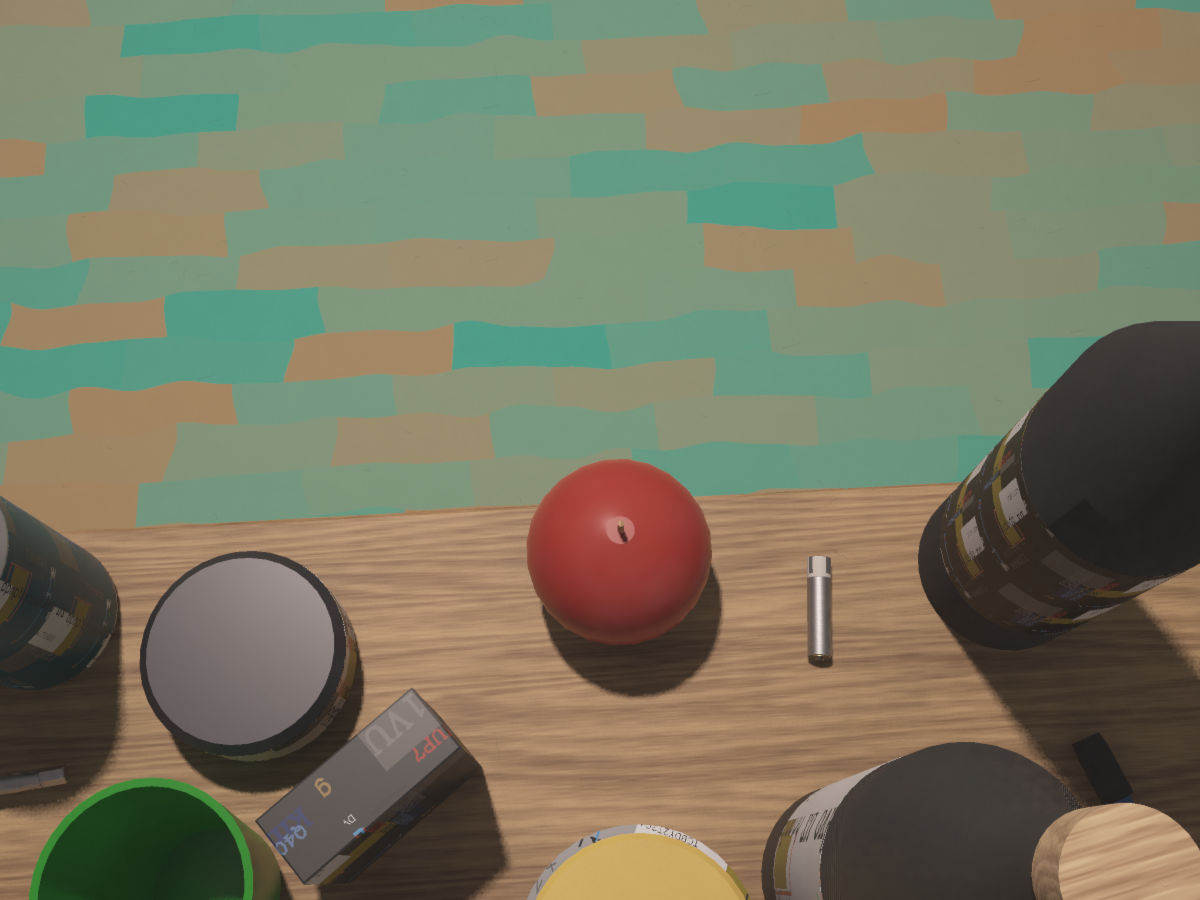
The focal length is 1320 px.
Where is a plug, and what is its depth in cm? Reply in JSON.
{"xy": [1103, 770], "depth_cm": 55.3}
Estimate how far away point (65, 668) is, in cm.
55.3
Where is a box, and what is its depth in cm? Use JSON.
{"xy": [368, 793], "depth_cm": 46.9}
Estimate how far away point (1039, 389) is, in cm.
136.9
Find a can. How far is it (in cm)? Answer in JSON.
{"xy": [248, 657], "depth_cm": 54.1}
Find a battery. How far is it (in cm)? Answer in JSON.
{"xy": [819, 608], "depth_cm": 57.3}
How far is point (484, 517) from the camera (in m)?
0.595
